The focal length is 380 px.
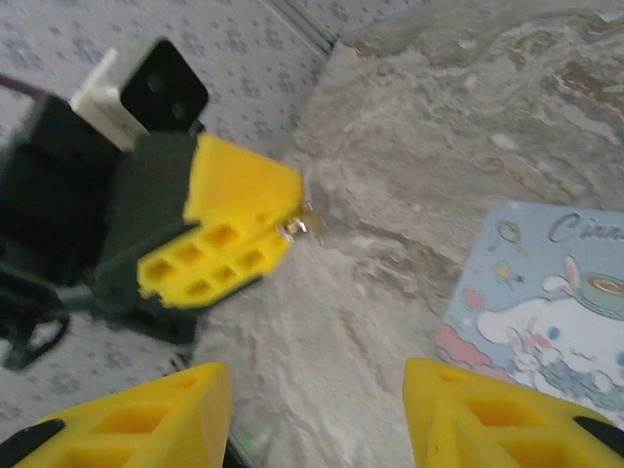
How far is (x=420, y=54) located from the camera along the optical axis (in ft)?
1.827

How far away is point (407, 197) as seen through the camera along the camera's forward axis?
0.465 meters

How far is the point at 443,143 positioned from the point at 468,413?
0.434 meters

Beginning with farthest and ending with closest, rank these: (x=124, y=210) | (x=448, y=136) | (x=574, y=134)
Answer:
(x=448, y=136)
(x=574, y=134)
(x=124, y=210)

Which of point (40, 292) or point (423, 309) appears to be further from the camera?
point (423, 309)

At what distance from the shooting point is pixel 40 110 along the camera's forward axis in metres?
0.129

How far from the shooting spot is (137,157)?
0.456 feet

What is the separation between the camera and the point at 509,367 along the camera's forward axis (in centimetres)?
23.9

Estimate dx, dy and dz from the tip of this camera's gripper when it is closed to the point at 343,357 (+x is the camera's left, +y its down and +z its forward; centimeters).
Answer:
(-3.4, 10.6, 34.5)

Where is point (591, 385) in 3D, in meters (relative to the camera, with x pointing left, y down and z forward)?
(-0.152, 0.083, 0.206)

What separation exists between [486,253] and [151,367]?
677mm

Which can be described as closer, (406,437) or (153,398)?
(153,398)

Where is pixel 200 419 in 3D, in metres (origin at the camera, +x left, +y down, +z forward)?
(0.022, 0.035, 0.072)

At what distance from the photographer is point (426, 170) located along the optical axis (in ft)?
1.505

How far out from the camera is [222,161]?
4.96 inches

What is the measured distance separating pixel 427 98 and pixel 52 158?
475 mm

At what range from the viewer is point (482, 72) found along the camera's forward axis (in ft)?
1.492

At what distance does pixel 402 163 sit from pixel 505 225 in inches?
9.26

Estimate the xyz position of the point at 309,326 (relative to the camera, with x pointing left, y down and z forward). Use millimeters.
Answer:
(5, 120, 500)

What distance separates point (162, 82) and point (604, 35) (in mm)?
410

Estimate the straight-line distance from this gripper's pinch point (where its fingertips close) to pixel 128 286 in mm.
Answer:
75

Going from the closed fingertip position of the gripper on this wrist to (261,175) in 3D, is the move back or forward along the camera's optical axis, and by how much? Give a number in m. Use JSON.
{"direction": "forward", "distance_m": 0.036}

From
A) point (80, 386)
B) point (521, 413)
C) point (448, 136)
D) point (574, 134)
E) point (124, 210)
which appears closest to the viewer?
point (521, 413)

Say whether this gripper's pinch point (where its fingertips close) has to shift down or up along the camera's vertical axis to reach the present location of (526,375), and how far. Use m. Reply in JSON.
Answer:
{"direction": "down", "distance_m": 0.051}

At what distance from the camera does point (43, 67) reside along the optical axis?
1.879ft

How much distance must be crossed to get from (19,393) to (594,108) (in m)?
0.865
